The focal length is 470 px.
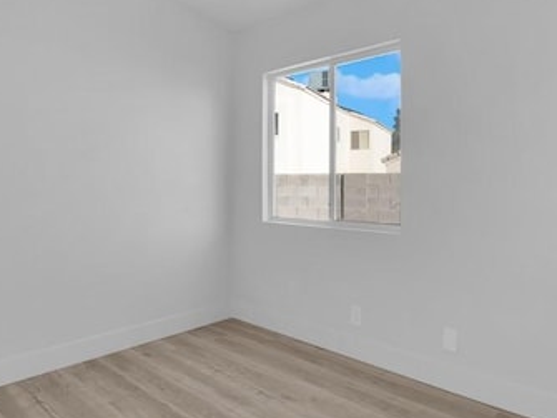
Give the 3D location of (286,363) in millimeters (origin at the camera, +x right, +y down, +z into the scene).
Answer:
(51, 1013, 3166)

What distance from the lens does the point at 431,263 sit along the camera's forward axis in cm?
283

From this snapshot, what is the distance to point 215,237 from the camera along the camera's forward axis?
4.03 meters

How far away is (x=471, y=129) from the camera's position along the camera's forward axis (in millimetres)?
2627

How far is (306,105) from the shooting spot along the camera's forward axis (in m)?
3.71

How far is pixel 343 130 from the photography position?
3.45 meters

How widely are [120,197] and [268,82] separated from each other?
1.52 m

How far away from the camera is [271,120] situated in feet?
12.8

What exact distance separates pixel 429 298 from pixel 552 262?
0.71 metres

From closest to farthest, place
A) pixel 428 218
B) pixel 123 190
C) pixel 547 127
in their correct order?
1. pixel 547 127
2. pixel 428 218
3. pixel 123 190

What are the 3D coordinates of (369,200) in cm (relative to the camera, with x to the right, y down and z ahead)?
(63, -6, 325)

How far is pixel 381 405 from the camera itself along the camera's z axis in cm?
260

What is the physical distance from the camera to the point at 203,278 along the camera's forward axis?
396 cm

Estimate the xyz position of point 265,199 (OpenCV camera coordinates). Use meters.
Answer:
(-0.11, -0.09, 3.87)

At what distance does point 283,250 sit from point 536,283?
1796mm

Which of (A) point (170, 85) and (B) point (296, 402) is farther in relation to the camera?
(A) point (170, 85)

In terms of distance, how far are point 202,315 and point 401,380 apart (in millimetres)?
1723

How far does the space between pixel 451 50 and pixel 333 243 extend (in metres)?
1.47

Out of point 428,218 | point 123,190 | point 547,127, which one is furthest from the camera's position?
point 123,190

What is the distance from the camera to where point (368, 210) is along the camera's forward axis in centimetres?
327

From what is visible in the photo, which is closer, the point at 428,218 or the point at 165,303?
the point at 428,218

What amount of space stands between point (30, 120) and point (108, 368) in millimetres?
1643

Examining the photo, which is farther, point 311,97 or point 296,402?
point 311,97
